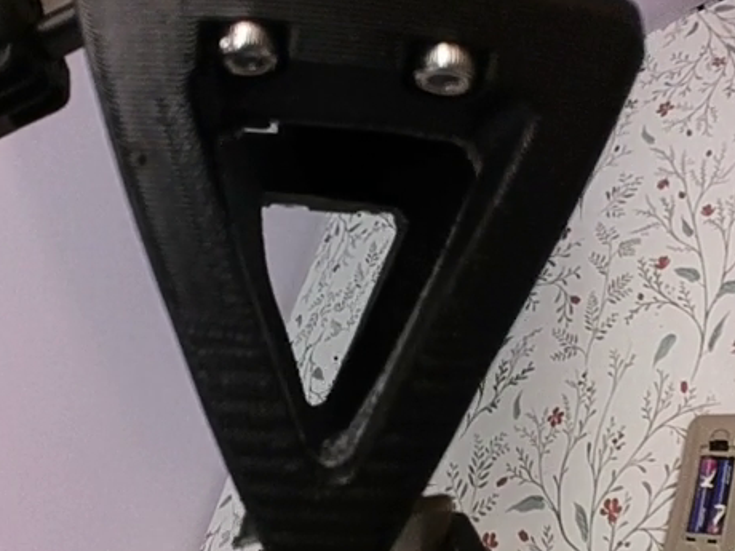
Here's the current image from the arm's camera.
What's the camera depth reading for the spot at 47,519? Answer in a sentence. Relative to the camera, the spot at 47,519 sits at a depth of 52.1 cm.
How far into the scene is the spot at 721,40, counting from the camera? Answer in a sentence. The depth of the spot at 721,40 is 43.4 cm.
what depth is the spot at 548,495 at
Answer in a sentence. The spot at 548,495 has a depth from the camera of 34.4 cm.
